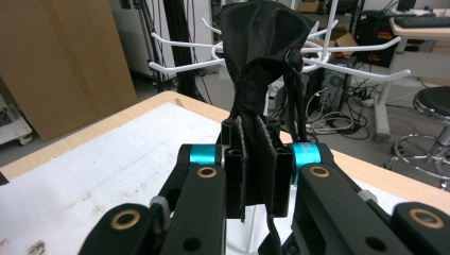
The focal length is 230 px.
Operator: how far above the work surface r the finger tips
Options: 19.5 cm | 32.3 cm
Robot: 19.5 cm
